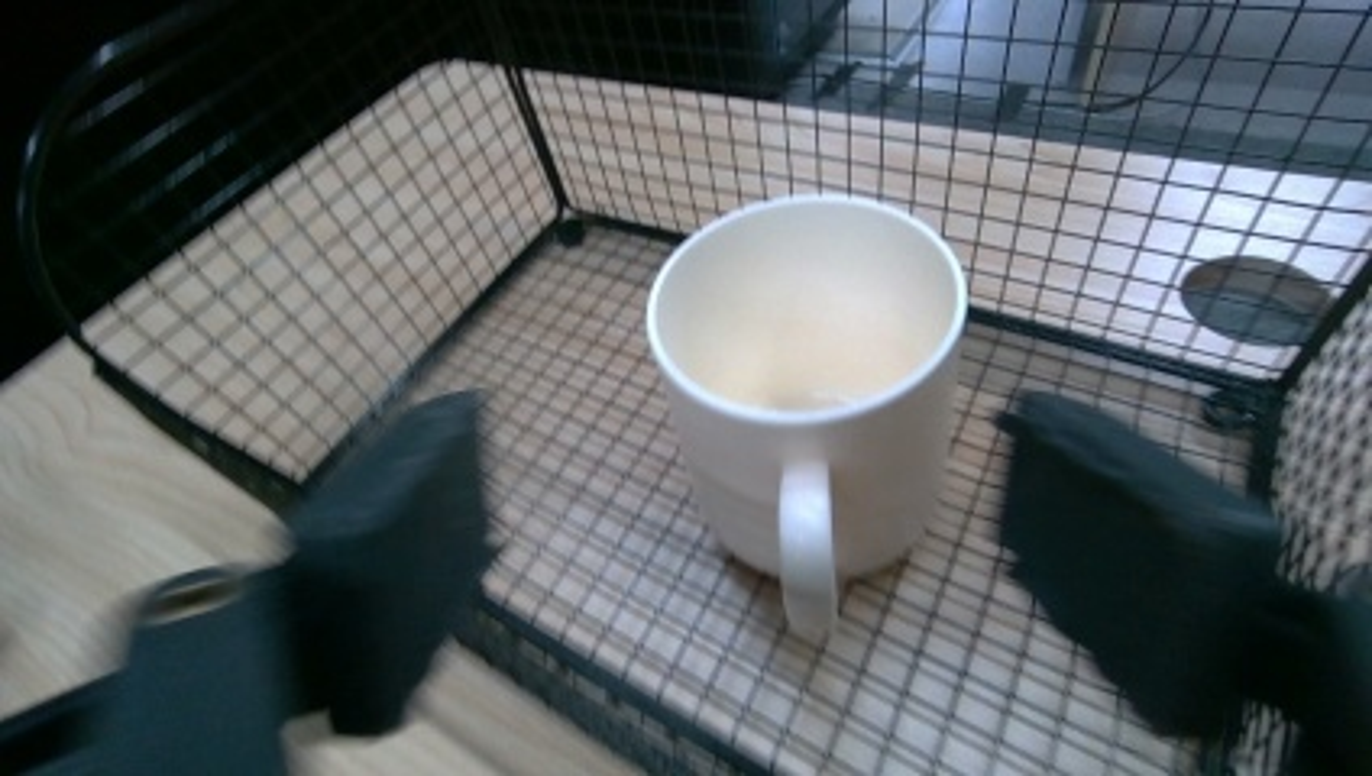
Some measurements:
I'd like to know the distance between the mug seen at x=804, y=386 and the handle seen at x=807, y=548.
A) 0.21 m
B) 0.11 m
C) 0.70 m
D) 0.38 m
B) 0.11 m
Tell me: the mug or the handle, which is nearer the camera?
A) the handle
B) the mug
A) the handle
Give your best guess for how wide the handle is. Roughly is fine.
0.01 m.
